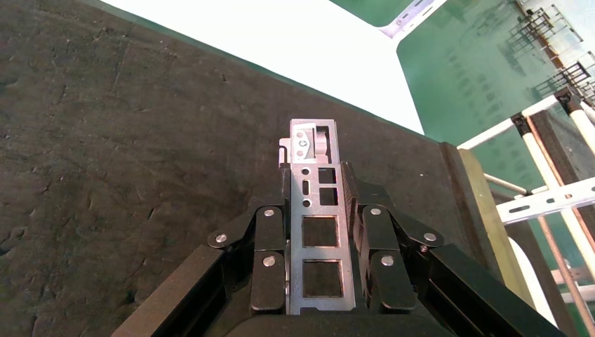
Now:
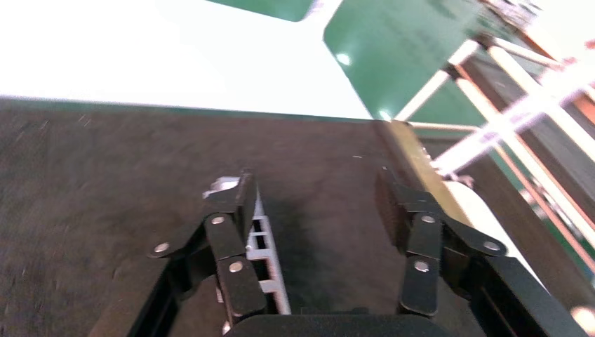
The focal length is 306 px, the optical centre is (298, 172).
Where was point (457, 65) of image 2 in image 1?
[528, 119]
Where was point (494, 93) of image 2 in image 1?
[561, 158]
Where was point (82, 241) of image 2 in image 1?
[127, 167]
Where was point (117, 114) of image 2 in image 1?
[197, 49]
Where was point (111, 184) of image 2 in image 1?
[173, 118]
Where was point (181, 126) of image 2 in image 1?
[256, 83]
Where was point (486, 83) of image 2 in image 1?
[555, 144]
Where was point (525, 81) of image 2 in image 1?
out of view
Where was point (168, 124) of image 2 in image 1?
[243, 77]
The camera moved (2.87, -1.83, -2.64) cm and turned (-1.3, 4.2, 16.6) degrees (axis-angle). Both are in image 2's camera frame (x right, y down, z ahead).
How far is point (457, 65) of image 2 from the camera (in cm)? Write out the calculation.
Same point in image 1: (528, 119)
Lens distortion: small
With the camera's turn undone = (528, 119) rotated by (1.3, -4.2, -16.6) degrees = (472, 57)
Parallax in x = 472 - 457 = 15 px
Pixels from centre = 472 - 298 = 174 px
Depth = (focal length * move right - pixels from centre * move ahead) / parallax = (306 * 2.87 - 174 * (-2.64)) / 15 = (878.22 - (-459.36)) / 15 = 1337.58 / 15 = 89.2 cm
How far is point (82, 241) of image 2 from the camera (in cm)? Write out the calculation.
Same point in image 1: (127, 167)
Lens distortion: small
With the camera's turn undone = (127, 167) rotated by (1.3, -4.2, -16.6) degrees = (102, 214)
Parallax in y = 214 - 241 = -27 px
Pixels from centre = 214 - 172 = 42 px
Depth = (focal length * move down - pixels from centre * move ahead) / parallax = (306 * (-1.83) - 42 * (-2.64)) / (-27) = (-559.98 - (-110.88)) / (-27) = -449.1 / (-27) = 16.6 cm
